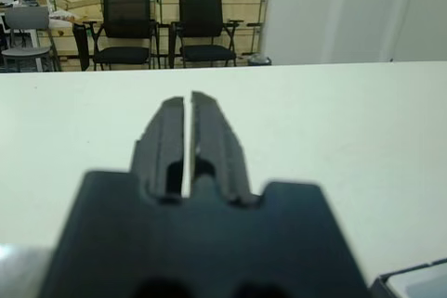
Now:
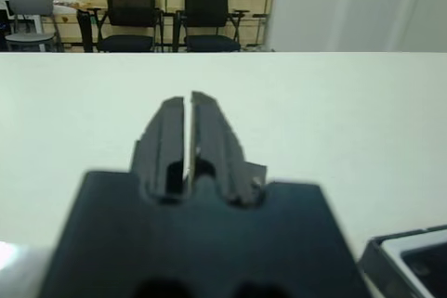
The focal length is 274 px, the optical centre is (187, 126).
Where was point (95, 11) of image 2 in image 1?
[91, 24]
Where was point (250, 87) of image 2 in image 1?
[247, 104]
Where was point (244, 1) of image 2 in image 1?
[238, 11]
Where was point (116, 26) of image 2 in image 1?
[112, 38]
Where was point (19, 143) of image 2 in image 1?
[14, 172]
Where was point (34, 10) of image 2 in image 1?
[30, 24]
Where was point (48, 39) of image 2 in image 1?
[45, 53]
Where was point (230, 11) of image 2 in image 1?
[225, 21]
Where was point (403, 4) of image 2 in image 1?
[395, 10]
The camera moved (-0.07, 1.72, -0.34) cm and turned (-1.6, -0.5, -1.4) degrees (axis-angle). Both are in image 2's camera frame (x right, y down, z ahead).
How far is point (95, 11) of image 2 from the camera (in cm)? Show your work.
Same point in image 1: (91, 24)
Lens distortion: small
With the camera's turn undone = (91, 24) rotated by (1.6, 0.5, 1.4) degrees = (95, 13)
Parallax in y = 13 - 11 = 2 px, too small to triangulate
Depth: about 244.3 cm
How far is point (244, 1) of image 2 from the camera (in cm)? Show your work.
Same point in image 1: (238, 11)
Lens distortion: small
With the camera's turn undone = (238, 11) rotated by (1.6, 0.5, 1.4) degrees = (244, 3)
Parallax in y = 3 - 1 = 2 px, too small to triangulate
Depth: about 239.0 cm
